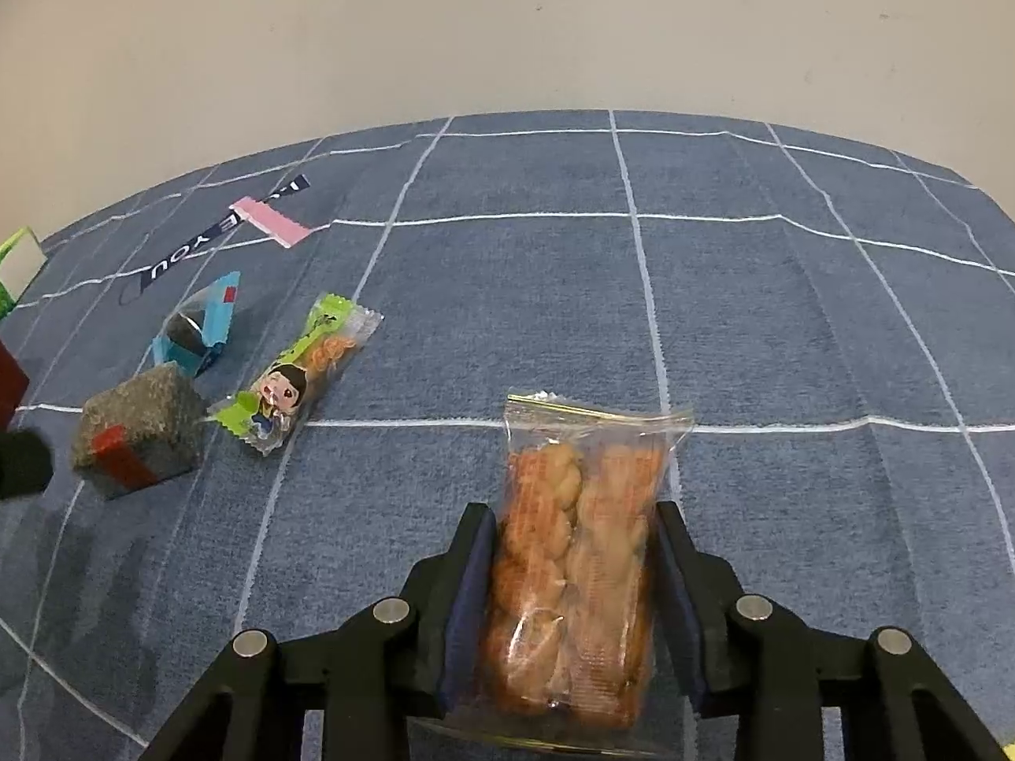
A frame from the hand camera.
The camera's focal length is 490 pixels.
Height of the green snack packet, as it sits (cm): 1.7
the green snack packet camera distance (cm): 13.6
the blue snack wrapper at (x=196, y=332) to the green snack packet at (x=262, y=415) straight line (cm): 6.7
